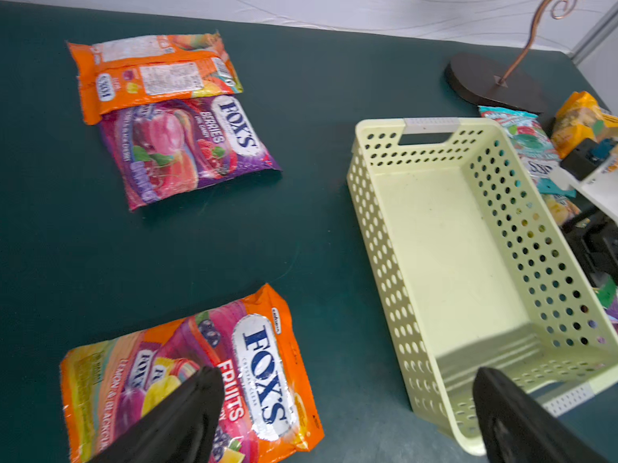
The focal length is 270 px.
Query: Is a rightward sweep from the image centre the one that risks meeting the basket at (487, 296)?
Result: Yes
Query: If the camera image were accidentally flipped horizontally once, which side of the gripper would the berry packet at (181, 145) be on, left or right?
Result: Right
